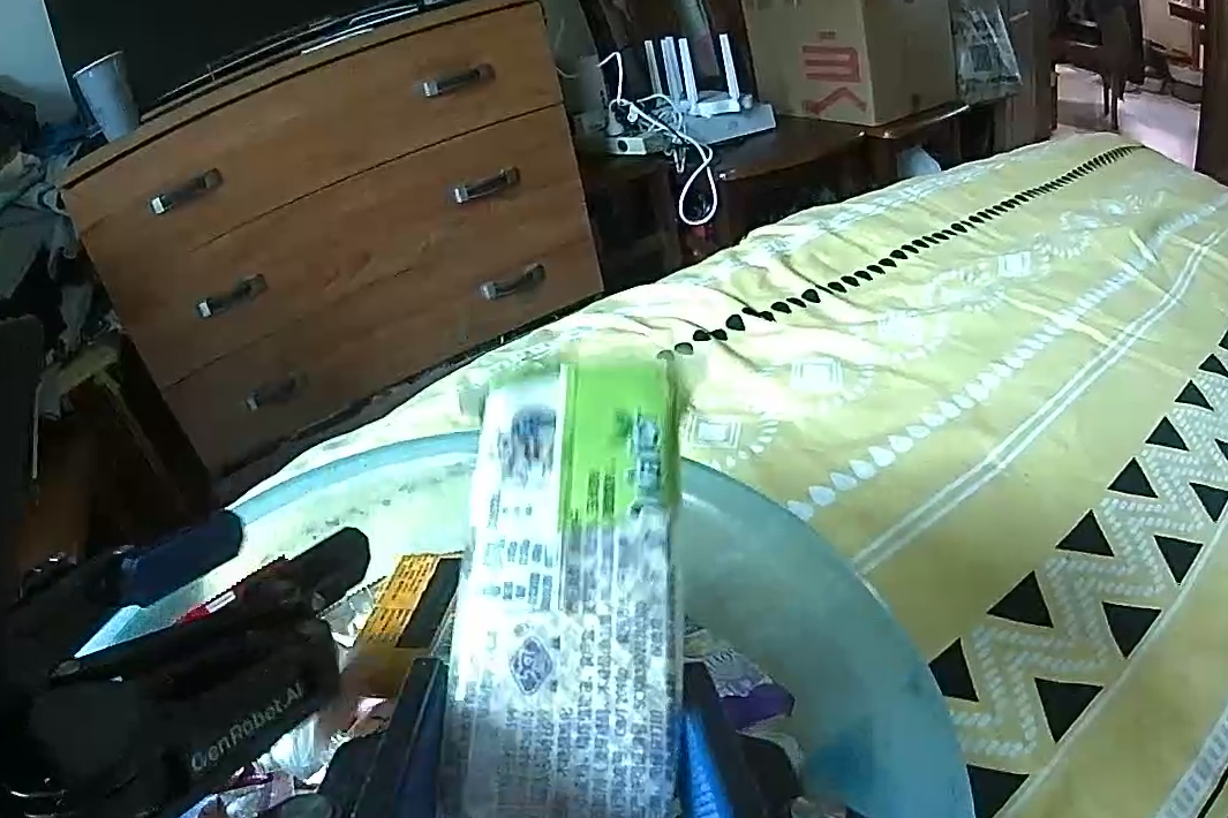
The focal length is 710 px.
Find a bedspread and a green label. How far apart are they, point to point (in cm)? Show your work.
Bedspread: pixel (1139, 454), depth ≈ 35.7 cm
Green label: pixel (620, 407), depth ≈ 12.9 cm
Gap in the image plane ≈ 38.2 cm
Depth gap = 35.7 - 12.9 = 22.8 cm
Total distance = √(gap in the image plane² + depth gap²) = √(38.2² + 22.8²) = 44.5 cm
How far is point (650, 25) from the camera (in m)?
1.258
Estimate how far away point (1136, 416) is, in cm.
38.0
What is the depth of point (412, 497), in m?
0.313
